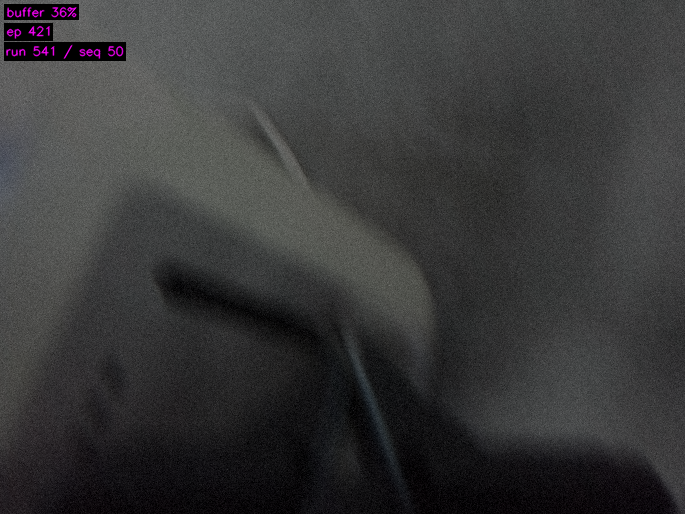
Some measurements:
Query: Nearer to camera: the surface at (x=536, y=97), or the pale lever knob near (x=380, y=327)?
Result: the pale lever knob near (x=380, y=327)
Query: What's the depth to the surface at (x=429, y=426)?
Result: 3.3 in
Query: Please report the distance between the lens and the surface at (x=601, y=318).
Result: 6.8 in
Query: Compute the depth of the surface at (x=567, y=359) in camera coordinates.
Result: 6.9 in
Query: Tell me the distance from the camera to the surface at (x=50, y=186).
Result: 3.7 in
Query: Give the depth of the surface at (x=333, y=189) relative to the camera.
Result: 11.2 in
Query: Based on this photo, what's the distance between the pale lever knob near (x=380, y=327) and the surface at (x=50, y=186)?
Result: 4.0 in
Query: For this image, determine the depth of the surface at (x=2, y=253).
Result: 3.5 in
